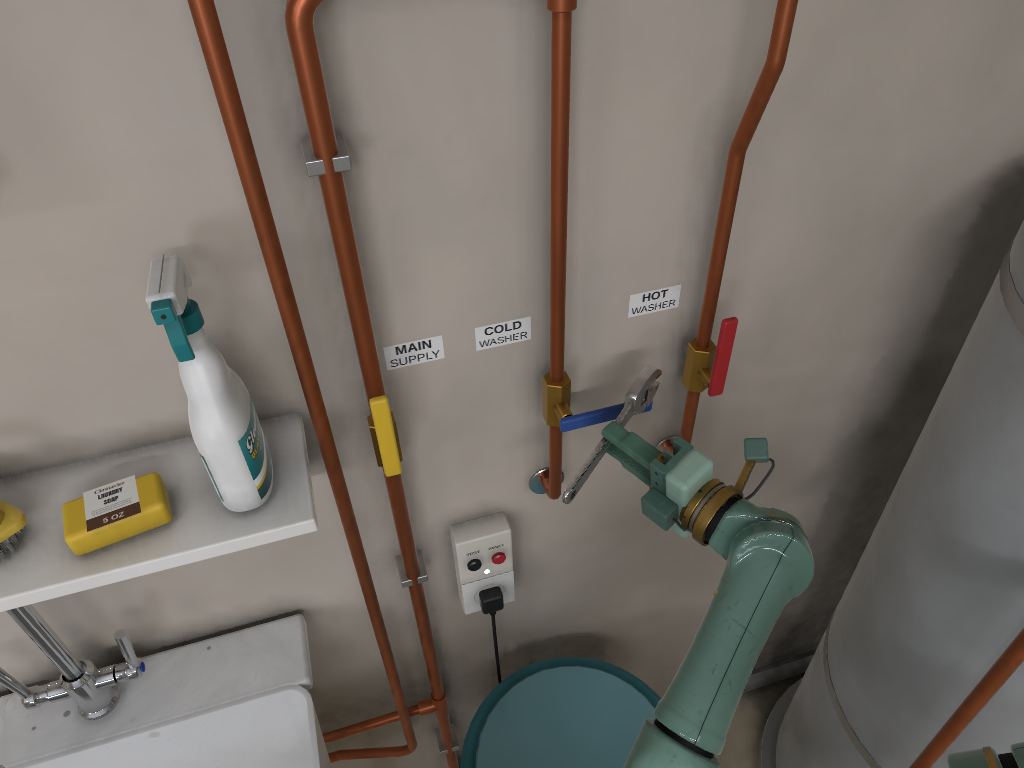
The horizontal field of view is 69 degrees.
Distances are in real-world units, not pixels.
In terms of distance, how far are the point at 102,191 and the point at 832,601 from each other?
1.657 metres

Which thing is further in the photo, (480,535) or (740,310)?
(480,535)

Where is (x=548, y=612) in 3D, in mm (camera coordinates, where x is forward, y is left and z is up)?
(1363, -67, -417)

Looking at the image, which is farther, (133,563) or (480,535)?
(480,535)

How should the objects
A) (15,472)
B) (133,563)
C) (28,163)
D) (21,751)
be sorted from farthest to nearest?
1. (21,751)
2. (15,472)
3. (133,563)
4. (28,163)

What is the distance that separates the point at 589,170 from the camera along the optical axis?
79.8cm

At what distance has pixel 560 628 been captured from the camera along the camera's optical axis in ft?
4.640

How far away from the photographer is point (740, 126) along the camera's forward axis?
0.760m

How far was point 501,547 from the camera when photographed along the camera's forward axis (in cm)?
112.1

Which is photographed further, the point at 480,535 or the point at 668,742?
the point at 480,535

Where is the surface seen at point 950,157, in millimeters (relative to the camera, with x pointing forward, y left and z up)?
(942, -552, 285)

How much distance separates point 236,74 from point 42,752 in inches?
35.49

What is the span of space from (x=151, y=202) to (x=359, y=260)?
0.192 m

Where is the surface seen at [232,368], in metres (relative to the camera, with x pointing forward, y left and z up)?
(0.824, 0.308, 0.017)

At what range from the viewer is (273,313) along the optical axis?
2.608ft

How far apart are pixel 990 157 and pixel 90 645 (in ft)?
4.516

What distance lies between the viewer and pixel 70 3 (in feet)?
1.870

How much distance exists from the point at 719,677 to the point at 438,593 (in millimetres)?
611

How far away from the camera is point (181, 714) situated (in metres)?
1.008

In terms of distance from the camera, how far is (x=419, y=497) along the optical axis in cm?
105.4

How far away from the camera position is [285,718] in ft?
3.502

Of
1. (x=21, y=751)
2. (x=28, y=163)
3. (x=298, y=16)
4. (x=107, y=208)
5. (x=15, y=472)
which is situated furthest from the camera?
(x=21, y=751)

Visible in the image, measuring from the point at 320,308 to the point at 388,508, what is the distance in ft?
1.160
